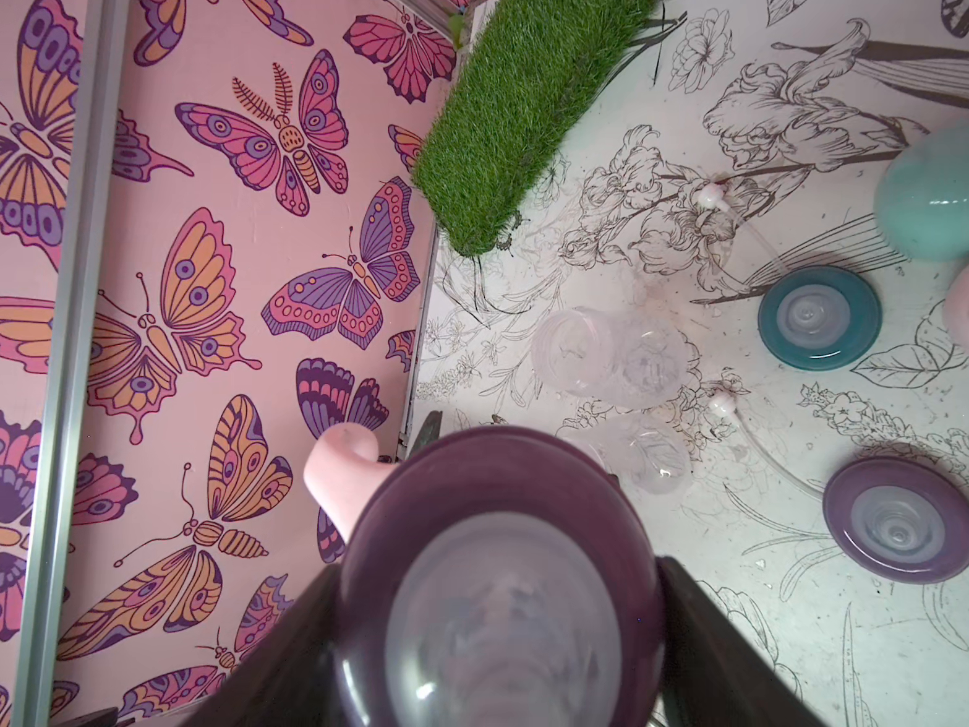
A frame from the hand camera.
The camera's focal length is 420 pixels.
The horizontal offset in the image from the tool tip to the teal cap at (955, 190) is 9.5 inches right.
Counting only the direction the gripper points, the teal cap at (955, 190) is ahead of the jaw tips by 6.8 inches.
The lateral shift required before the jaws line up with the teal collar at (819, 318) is 8.2 inches right.
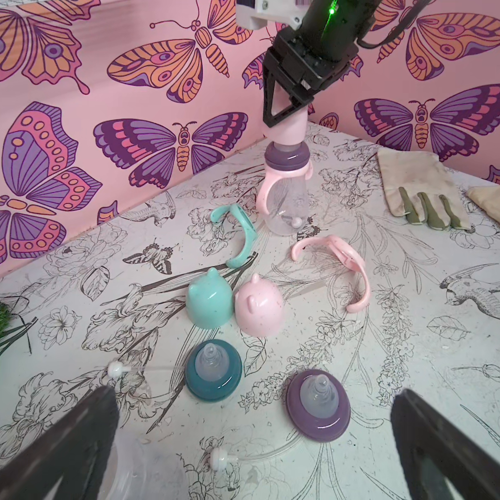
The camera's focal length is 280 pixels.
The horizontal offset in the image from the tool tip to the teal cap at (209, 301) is 2.3 inches left.
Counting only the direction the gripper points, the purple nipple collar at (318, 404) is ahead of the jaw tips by 4.8 inches.
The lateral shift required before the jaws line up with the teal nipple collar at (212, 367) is 1.9 inches left.
